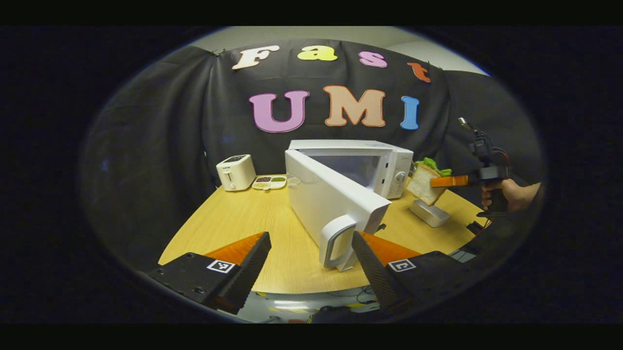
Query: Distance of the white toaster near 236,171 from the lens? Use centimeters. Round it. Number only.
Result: 61
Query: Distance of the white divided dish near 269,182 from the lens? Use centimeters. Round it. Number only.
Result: 73
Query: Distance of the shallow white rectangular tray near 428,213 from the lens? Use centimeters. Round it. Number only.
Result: 36
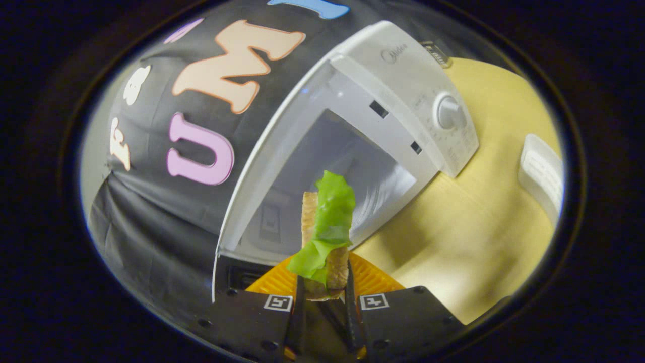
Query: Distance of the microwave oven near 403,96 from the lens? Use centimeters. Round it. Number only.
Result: 10
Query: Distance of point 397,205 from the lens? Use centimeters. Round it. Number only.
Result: 24
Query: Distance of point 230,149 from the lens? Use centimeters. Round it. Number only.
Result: 47
